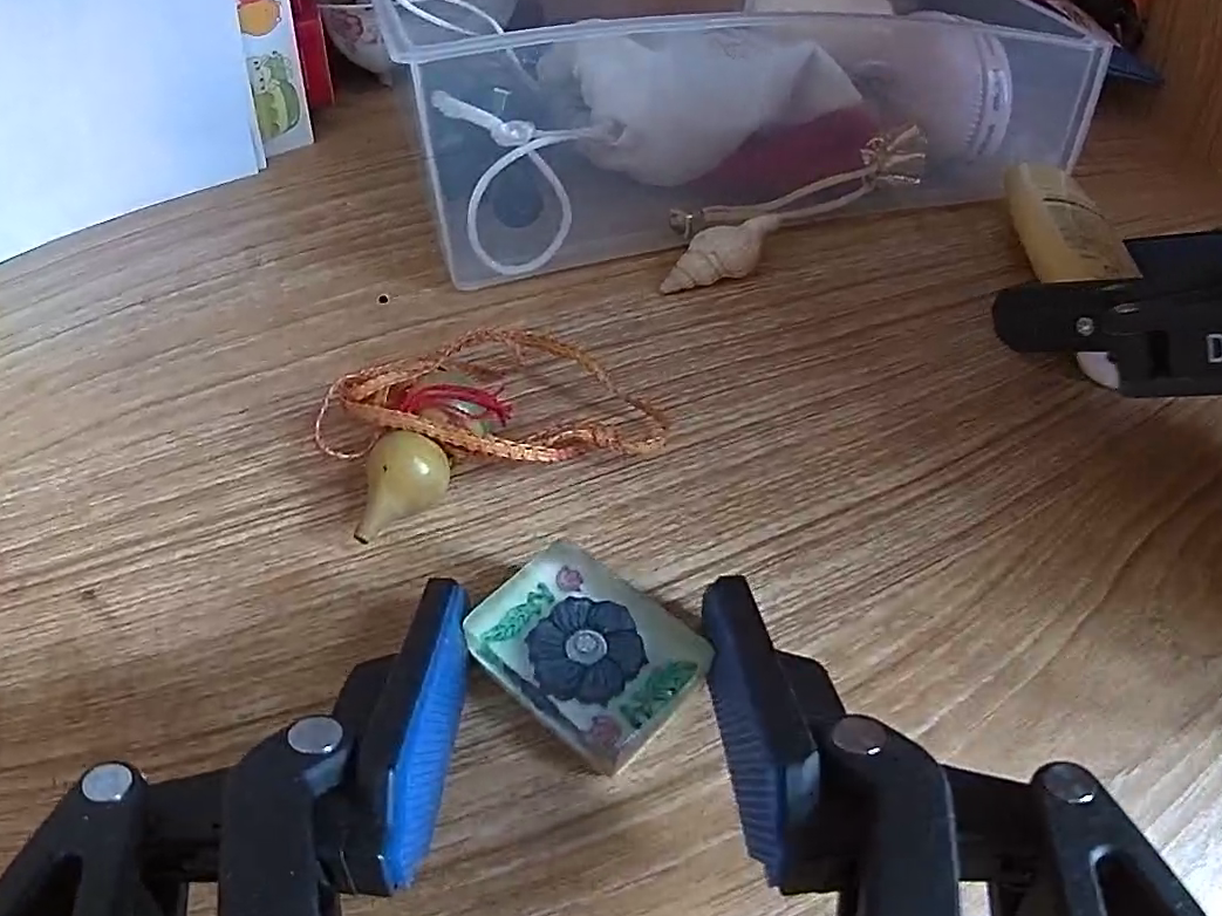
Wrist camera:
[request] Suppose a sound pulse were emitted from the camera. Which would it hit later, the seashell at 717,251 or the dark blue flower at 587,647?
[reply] the seashell
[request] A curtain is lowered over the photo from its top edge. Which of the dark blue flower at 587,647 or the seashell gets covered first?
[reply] the seashell
